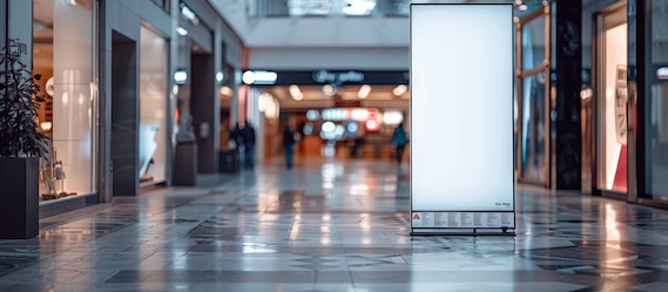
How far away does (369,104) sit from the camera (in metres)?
53.3

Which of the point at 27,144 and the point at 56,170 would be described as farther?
the point at 56,170

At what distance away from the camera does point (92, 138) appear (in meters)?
14.9

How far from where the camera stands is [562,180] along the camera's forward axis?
19.7 metres

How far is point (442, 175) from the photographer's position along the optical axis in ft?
33.5

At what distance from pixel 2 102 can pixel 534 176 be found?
1478 centimetres

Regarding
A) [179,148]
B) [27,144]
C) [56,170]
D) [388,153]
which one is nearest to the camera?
[27,144]

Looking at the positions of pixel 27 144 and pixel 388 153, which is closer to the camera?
pixel 27 144

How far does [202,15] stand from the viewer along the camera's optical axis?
23.5 meters

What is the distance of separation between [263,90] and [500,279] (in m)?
34.7

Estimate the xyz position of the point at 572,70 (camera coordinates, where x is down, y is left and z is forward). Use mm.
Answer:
(-1652, -5241, 19938)

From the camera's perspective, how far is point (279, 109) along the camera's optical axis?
58.8 meters

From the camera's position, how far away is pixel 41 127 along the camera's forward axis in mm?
13311

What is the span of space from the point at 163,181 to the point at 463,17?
37.6ft

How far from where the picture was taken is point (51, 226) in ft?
37.2

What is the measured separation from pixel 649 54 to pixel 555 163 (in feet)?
16.7

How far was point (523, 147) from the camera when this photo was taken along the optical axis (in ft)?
75.0

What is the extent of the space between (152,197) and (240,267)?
9356 millimetres

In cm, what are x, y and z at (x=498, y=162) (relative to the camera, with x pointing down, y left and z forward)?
(18, -185, 1021)

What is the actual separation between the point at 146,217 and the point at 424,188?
14.6ft

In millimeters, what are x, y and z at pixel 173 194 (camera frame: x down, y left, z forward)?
(952, 3181, 17998)

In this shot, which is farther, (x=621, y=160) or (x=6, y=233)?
(x=621, y=160)

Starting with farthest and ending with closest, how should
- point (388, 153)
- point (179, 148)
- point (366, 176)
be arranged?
point (388, 153) > point (366, 176) > point (179, 148)
